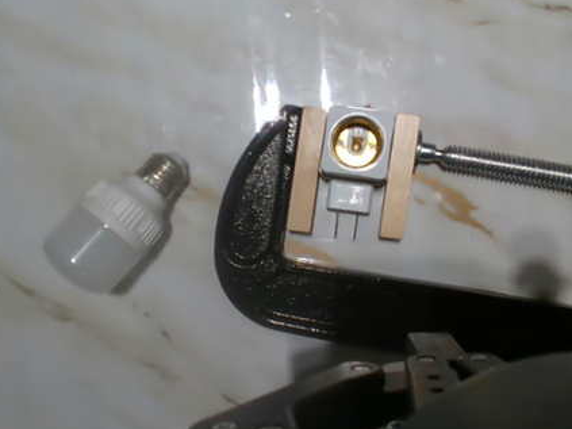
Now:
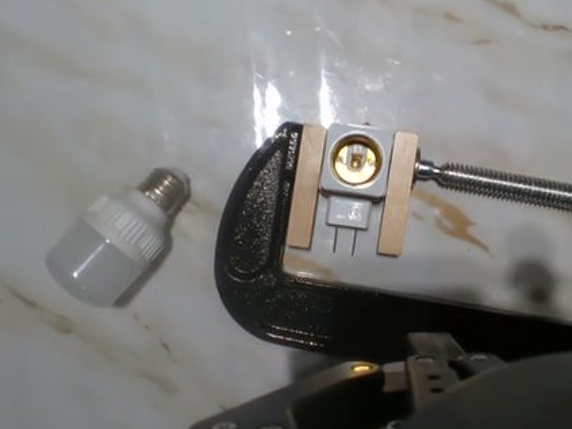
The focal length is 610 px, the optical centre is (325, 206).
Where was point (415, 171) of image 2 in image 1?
[417, 154]
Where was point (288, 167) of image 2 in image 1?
[288, 150]
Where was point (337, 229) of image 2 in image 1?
[338, 213]
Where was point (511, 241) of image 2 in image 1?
[515, 225]
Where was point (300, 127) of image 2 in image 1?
[300, 110]
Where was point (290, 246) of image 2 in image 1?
[290, 232]
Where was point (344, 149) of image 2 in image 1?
[344, 132]
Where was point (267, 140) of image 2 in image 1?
[266, 123]
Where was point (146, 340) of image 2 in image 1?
[146, 328]
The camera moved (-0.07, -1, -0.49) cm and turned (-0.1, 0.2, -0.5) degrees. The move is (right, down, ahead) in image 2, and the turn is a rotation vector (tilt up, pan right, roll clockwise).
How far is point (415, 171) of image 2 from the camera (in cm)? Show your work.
Match in image 1: (417, 154)
Lens distortion: small
With the camera's turn undone = (417, 154) rotated by (0.1, -0.2, 0.5) degrees = (415, 154)
Disparity in y = 154 - 171 = -17 px
Pixels from centre = 154 - 206 = -52 px
Depth = (focal length * move down - pixels from centre * move ahead) / disparity = (610 * (-1) - (-52) * (-0.49)) / (-17) = (-610 - 25.48) / (-17) = -635.48 / (-17) = 37.4 cm
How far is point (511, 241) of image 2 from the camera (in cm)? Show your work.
Match in image 1: (515, 225)
Lens distortion: small
With the camera's turn undone = (515, 225) rotated by (0.1, -0.2, 0.5) degrees = (512, 226)
Disparity in y = 226 - 241 = -15 px
Pixels from centre = 226 - 206 = 20 px
Depth = (focal length * move down - pixels from centre * move ahead) / disparity = (610 * (-1) - 20 * (-0.49)) / (-15) = (-610 - (-9.8)) / (-15) = -600.2 / (-15) = 40.0 cm
